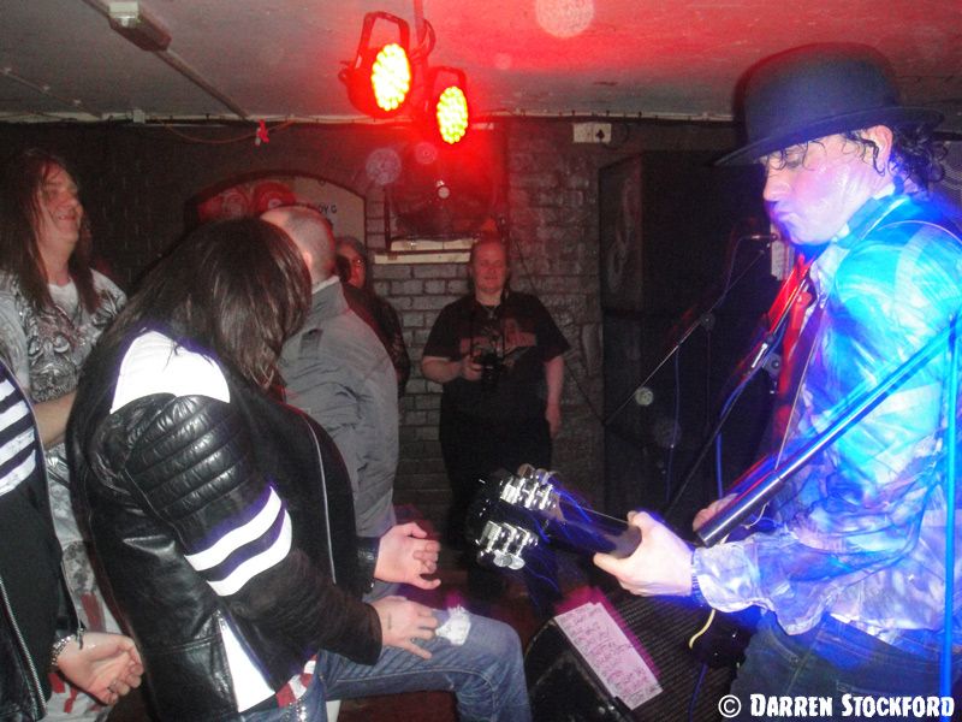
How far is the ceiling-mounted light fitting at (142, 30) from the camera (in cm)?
273.1
